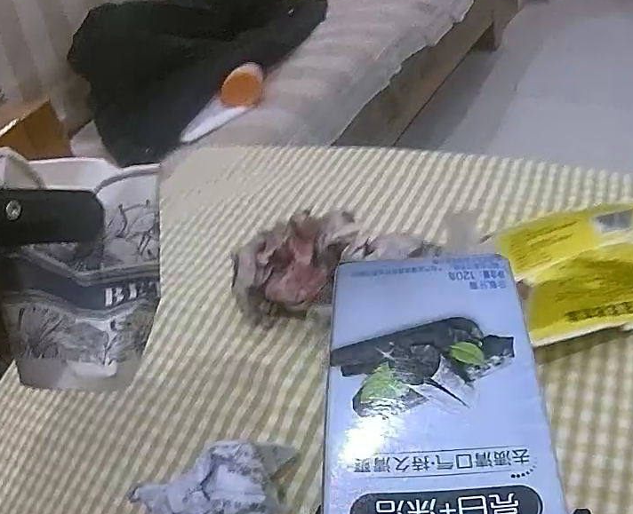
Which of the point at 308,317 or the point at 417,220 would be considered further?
the point at 417,220

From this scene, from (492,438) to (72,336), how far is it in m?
0.140

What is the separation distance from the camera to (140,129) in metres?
0.788

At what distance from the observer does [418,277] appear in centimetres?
14.0

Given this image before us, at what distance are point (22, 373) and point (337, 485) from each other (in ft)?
0.411

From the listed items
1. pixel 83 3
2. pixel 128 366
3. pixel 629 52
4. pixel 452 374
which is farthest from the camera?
pixel 629 52

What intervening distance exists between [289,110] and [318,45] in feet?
0.938

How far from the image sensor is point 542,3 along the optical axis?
8.125 ft

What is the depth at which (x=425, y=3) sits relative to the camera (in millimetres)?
1235

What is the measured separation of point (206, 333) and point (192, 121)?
20.17 inches

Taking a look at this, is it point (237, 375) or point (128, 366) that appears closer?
point (128, 366)

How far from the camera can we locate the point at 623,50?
183.2 centimetres

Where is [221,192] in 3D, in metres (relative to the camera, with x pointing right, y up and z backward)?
(-0.089, 0.062, -0.504)

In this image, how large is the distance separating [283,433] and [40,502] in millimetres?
171

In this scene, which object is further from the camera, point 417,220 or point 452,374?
point 417,220

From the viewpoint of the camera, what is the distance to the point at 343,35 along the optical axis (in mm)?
1025

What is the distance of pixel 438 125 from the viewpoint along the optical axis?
150.1cm

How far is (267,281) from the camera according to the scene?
1.118ft

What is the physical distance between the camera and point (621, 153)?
4.045 feet

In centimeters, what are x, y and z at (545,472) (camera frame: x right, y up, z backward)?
(4.3, -4.1, -9.2)

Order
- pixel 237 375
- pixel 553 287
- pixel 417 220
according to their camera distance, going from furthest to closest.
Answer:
pixel 417 220, pixel 237 375, pixel 553 287

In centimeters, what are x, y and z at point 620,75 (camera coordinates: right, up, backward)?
(98.4, 69.0, -162.4)

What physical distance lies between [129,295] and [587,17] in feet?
8.863
